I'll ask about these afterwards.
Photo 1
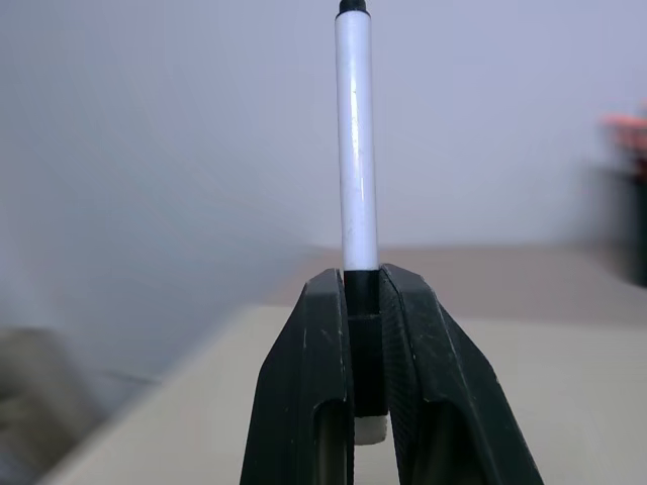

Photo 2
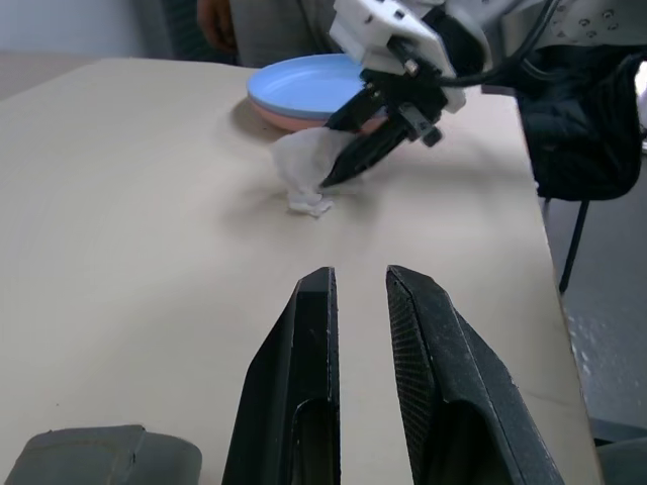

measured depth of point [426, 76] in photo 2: 23 centimeters
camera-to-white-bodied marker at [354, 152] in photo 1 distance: 10 centimeters
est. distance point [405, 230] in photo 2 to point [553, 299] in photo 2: 10 centimeters
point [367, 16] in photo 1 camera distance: 10 centimeters
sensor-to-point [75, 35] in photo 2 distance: 81 centimeters
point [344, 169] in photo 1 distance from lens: 10 centimeters
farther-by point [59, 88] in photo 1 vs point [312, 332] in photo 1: 72 centimeters
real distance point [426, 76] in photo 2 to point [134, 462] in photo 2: 23 centimeters
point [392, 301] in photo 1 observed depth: 8 centimeters
